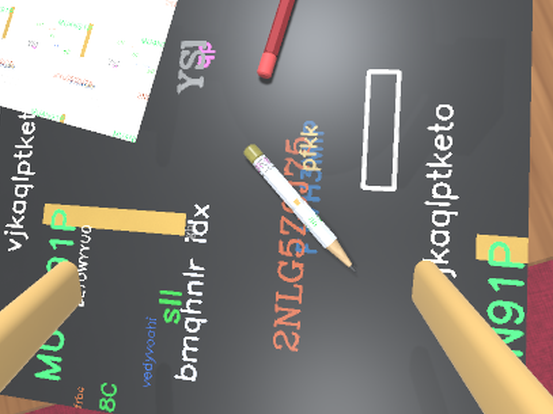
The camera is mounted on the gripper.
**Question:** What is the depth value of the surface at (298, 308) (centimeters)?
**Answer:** Its depth is about 20.3 cm.

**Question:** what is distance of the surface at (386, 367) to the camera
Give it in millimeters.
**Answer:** 195 mm, roughly.

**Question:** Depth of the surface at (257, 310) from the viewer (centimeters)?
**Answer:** 20.6 cm from the camera.

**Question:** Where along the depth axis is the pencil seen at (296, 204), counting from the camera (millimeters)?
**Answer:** Depth: 196 mm.

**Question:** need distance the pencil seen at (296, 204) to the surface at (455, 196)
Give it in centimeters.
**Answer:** Close to 7.9 cm.

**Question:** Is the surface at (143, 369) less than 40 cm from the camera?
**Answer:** yep

